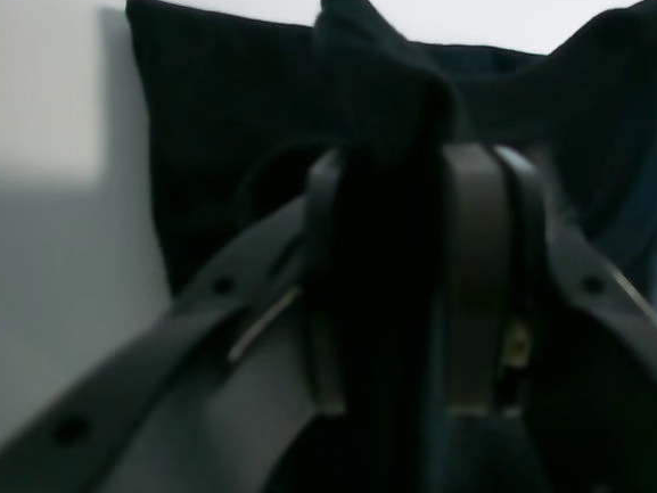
the point at 175,468 range from camera = 7.2 cm.
camera-to-point at 495,19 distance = 34.1 cm.
farther from viewpoint the point at 484,195 vs the point at 130,194 = The point at 130,194.
